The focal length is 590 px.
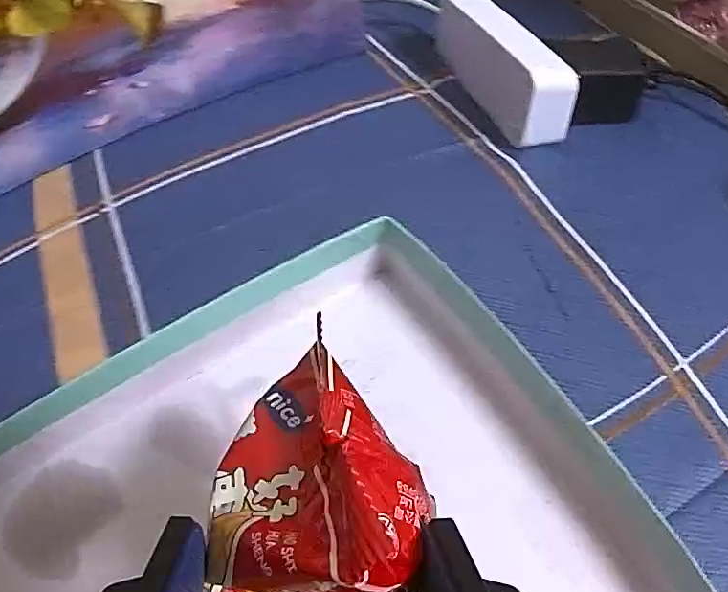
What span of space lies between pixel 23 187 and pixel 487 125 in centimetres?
29.1

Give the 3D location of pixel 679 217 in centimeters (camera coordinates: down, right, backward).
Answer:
(-4.6, 16.9, -28.2)

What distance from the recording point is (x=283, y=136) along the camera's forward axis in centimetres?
33.3

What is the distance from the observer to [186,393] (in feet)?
0.750

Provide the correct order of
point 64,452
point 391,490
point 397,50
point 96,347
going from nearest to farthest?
point 391,490
point 64,452
point 96,347
point 397,50

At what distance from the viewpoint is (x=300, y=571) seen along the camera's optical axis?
9.6cm

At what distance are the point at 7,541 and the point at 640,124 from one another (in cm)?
40.5

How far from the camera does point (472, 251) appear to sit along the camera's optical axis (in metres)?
0.271

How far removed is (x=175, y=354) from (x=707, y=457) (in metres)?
0.219

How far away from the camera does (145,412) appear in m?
0.224

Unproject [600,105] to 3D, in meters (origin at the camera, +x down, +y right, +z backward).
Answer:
(-0.115, 0.141, -0.317)

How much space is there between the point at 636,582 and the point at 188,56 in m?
0.362

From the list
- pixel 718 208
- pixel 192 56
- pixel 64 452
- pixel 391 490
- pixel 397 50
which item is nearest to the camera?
pixel 391 490

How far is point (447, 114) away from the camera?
0.337 m

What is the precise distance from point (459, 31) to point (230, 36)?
14.2 centimetres

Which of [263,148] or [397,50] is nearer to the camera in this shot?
[263,148]

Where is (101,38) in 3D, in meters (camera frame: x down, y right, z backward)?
(-0.160, -0.151, -0.306)

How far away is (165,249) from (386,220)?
0.117 metres

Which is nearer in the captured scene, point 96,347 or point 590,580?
point 590,580

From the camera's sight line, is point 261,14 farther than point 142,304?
Yes

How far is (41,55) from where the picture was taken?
293mm

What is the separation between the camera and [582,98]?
30.9 cm

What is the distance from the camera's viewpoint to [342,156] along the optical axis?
0.318 metres
